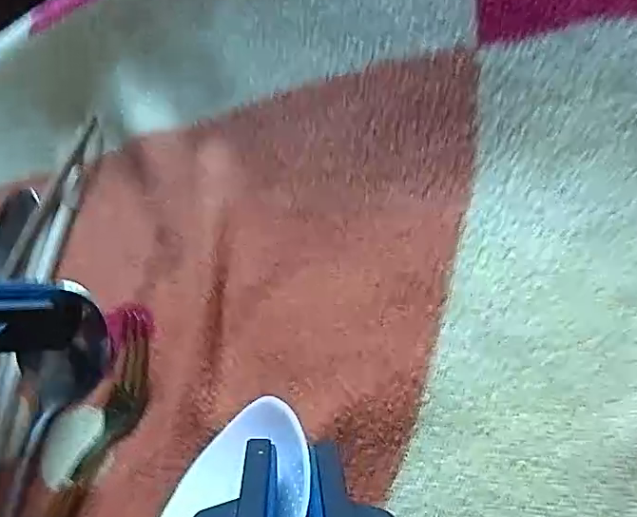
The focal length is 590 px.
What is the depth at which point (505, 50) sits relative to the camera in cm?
15.8

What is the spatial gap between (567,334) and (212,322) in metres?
0.103

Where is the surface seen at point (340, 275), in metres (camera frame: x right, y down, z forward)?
(0.006, 0.005, 0.162)

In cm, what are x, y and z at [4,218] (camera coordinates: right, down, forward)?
(-15.5, -2.3, 26.1)

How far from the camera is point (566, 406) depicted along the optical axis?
4.54 inches

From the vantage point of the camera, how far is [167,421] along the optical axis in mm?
165

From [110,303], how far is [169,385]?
0.172ft

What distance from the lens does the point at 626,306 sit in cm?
12.0

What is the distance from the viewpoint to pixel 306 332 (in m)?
0.158

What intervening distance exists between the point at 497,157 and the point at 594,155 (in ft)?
0.089

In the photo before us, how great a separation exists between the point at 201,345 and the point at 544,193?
108mm

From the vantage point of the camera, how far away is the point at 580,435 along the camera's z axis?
4.34 inches

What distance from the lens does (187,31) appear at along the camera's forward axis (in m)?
0.226

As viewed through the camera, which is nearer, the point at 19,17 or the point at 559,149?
the point at 559,149

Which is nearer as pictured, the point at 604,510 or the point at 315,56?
the point at 604,510

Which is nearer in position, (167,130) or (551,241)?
(551,241)

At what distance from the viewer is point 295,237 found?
0.580ft
